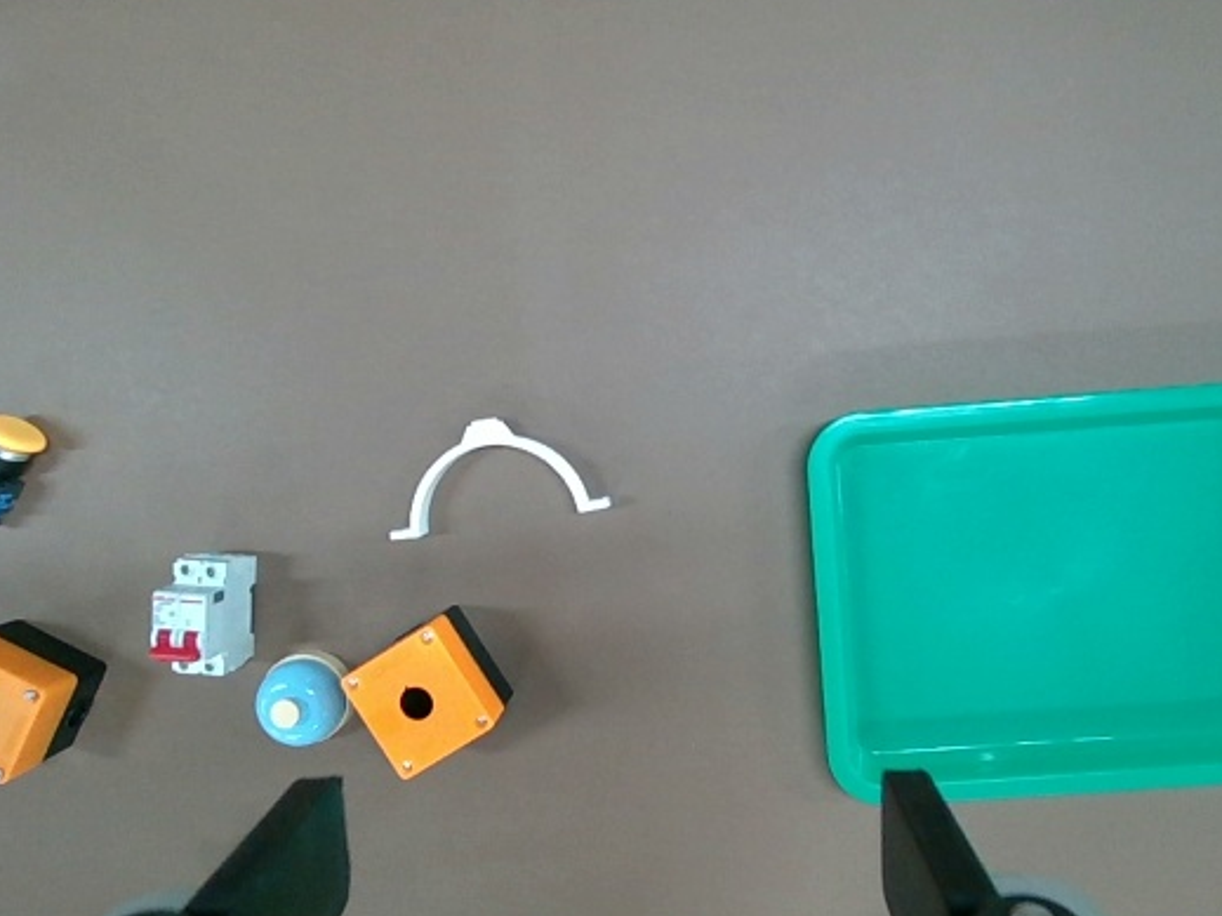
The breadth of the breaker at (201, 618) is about 0.06 m.
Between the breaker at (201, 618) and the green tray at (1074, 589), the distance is 0.57 m.
